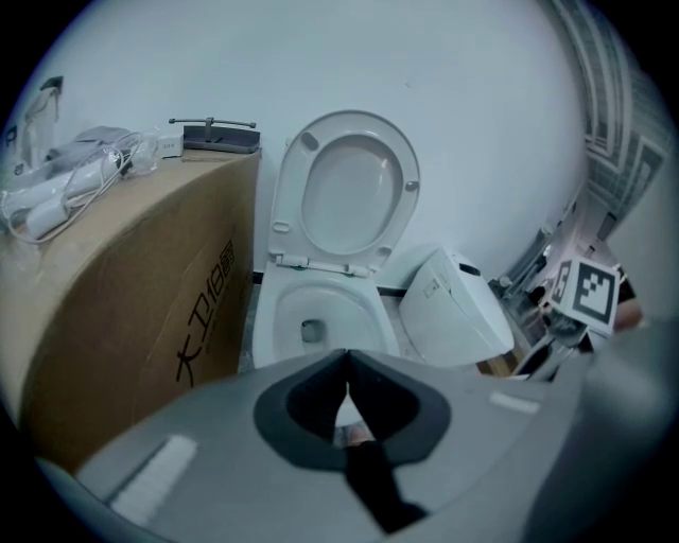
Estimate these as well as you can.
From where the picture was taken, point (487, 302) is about 67 centimeters away.
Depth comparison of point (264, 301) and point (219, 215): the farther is point (264, 301).
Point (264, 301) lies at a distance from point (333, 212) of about 28 centimeters.
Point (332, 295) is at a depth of 54 centimeters.
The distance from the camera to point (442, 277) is 77 centimeters.
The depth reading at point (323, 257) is 47 centimeters.
